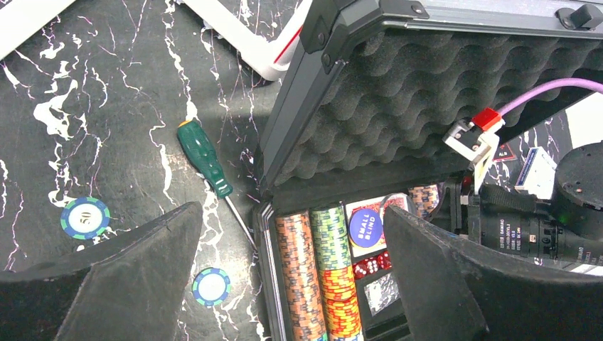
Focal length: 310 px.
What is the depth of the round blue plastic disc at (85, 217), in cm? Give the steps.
Real size ≈ 3.9 cm
Edge pixels: (85, 197), (85, 239)
Size in the image = 239 - 197 = 42 px
Depth = focal length × real size / size in the image = 310 × 3.9 / 42 = 28.8 cm
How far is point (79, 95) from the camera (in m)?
0.299
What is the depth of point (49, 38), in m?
0.293
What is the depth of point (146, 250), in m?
0.095
